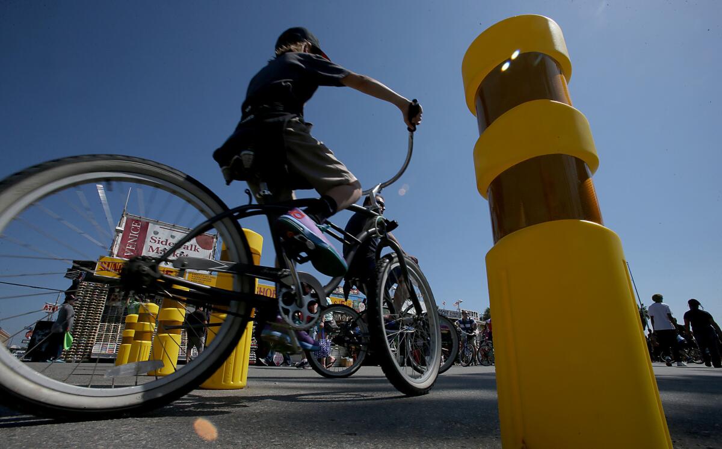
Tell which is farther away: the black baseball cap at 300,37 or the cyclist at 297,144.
black baseball cap
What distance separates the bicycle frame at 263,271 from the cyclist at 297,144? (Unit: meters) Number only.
0.51
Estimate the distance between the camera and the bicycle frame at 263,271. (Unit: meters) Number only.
1.52
